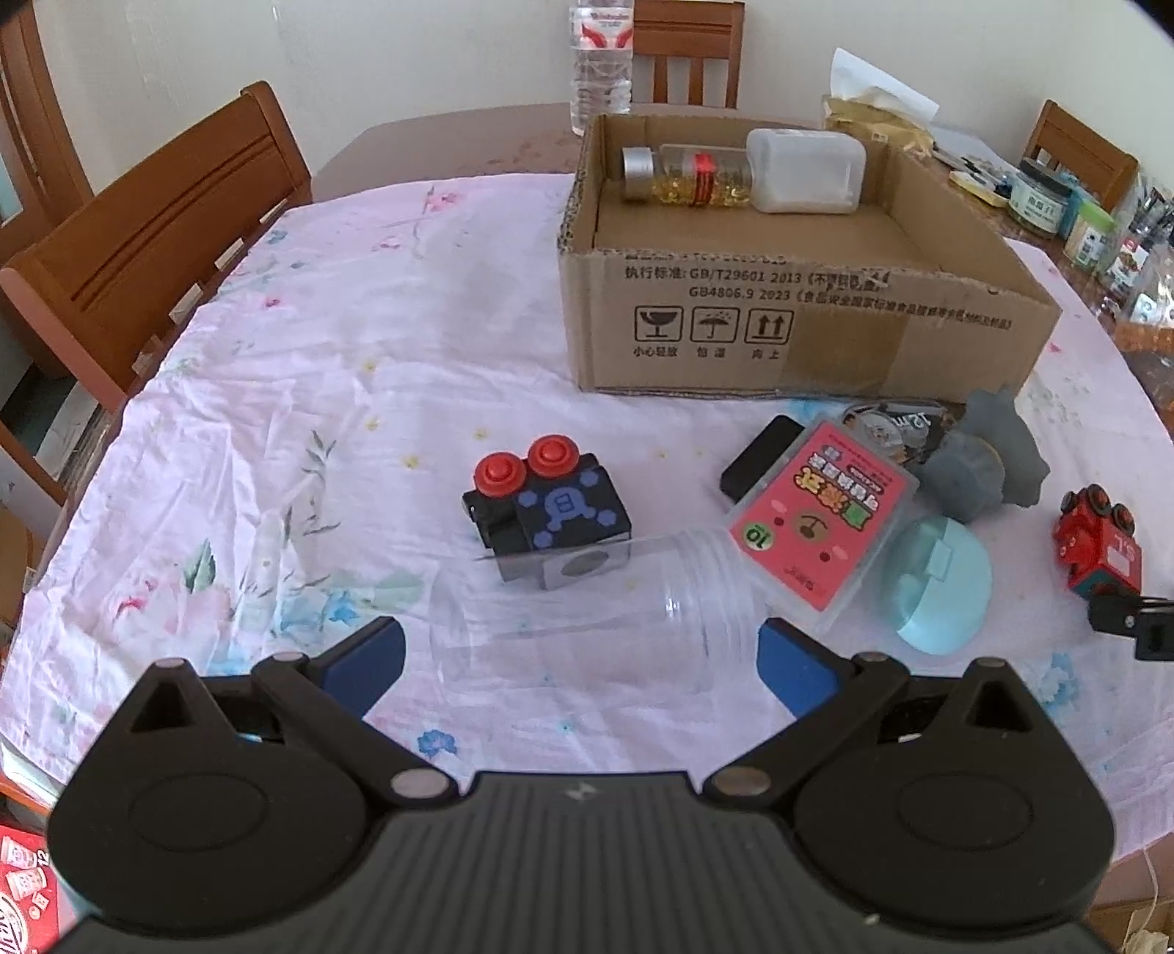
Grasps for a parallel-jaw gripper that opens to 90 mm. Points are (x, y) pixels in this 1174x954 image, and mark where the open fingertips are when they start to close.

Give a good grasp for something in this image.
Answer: [[491, 449], [611, 618]]

